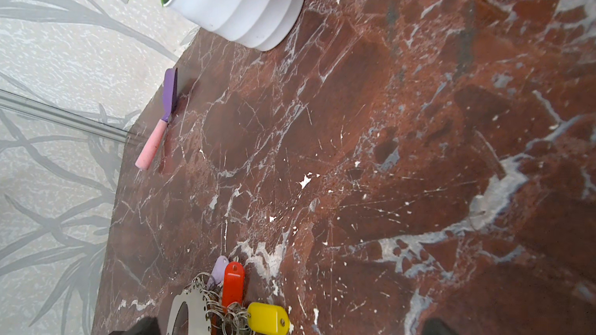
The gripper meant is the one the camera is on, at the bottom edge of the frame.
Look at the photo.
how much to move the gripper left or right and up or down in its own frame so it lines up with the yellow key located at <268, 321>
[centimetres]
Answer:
left 1.2, down 11.0
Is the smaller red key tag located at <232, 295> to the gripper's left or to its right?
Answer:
left
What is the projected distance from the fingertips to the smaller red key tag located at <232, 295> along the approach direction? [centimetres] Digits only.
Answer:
12.2
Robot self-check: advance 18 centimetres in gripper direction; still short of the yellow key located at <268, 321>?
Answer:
No
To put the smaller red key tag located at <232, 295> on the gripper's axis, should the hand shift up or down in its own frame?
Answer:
down
